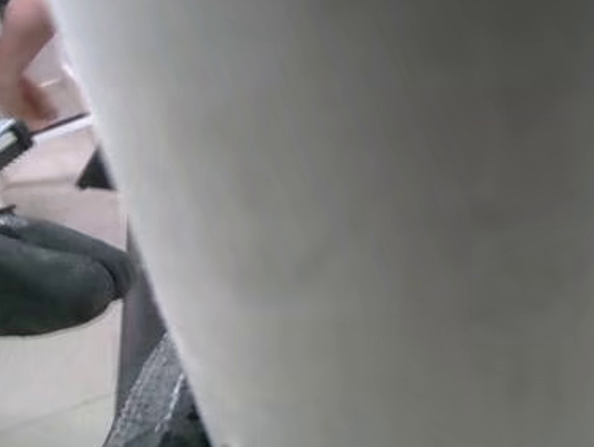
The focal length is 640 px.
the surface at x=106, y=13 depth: 4.9 centimetres
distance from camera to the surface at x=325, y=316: 5.7 centimetres
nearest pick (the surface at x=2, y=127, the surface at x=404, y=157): the surface at x=404, y=157
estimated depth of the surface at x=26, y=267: 19.7 centimetres
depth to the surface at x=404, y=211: 5.0 centimetres
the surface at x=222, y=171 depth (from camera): 5.3 centimetres
